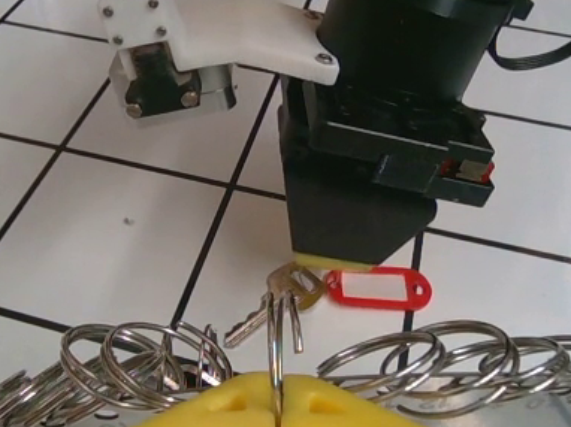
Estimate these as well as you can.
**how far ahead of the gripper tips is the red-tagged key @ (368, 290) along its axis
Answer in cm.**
~15.7 centimetres

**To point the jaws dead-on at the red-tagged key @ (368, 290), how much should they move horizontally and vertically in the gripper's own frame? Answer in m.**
right 0.043 metres, down 0.092 metres

